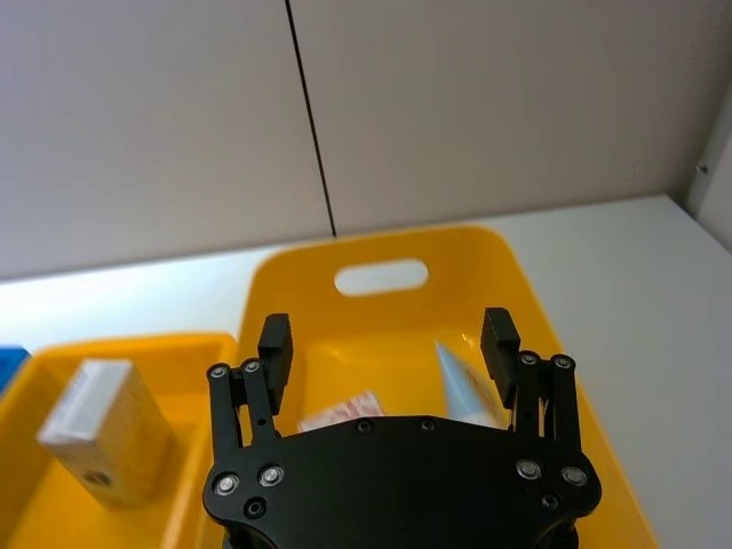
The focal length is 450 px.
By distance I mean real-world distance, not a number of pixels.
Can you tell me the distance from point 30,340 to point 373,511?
53.4 cm

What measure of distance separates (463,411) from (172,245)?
0.421 metres

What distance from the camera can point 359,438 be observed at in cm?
11.6

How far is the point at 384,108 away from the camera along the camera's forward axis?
18.11 inches

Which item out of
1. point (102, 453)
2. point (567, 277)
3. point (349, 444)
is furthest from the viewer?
point (567, 277)

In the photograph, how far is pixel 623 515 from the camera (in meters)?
0.199

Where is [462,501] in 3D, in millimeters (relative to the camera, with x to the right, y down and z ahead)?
(21, 51, 100)

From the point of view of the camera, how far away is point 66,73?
41.8 centimetres

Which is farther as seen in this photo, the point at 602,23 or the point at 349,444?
the point at 602,23

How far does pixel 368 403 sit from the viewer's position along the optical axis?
37.7 centimetres

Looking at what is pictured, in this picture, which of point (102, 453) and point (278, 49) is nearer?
point (102, 453)

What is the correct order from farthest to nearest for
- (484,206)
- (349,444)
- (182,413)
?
(484,206)
(182,413)
(349,444)

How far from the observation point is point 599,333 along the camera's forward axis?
40.8 centimetres

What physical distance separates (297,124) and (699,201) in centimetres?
47.8

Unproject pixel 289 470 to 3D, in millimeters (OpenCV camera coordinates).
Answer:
(-19, 48, 109)

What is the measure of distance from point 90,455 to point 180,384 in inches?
4.58

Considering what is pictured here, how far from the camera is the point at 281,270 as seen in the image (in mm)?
367

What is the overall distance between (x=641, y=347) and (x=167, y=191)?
20.15 inches

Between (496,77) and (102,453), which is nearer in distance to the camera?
(102,453)

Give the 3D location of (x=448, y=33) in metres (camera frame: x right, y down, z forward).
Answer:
(0.075, -0.221, 0.412)

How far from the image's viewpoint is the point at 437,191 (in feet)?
1.743

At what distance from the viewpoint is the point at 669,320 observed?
16.26 inches

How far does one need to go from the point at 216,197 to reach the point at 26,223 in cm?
23.0
